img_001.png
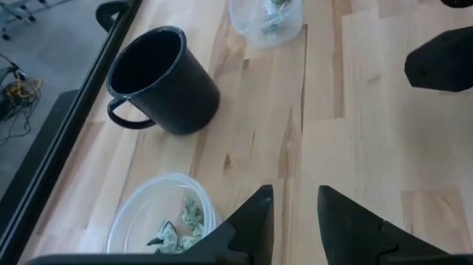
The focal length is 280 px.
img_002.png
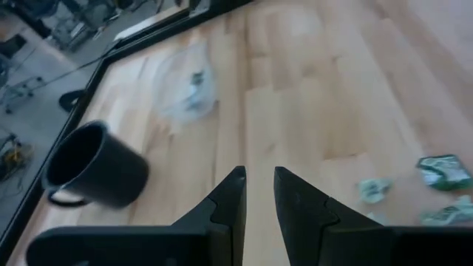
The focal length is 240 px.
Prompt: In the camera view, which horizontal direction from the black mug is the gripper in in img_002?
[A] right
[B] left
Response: A

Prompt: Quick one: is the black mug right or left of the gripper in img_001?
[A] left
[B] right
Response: A

